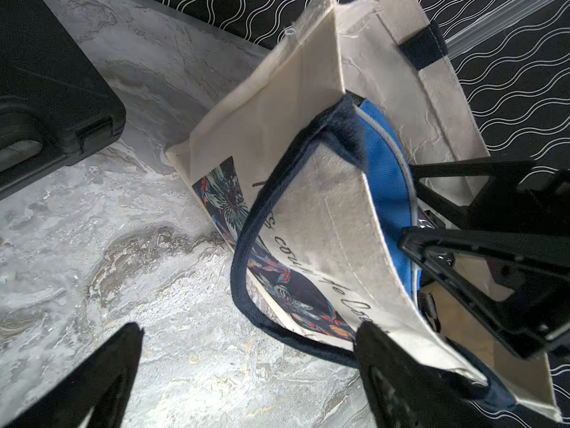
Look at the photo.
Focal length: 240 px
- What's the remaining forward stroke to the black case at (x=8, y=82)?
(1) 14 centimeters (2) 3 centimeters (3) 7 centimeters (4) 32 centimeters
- 1
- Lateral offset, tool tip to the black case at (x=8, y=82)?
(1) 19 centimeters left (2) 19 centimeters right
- 1
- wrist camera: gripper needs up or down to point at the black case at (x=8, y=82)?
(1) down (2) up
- 2
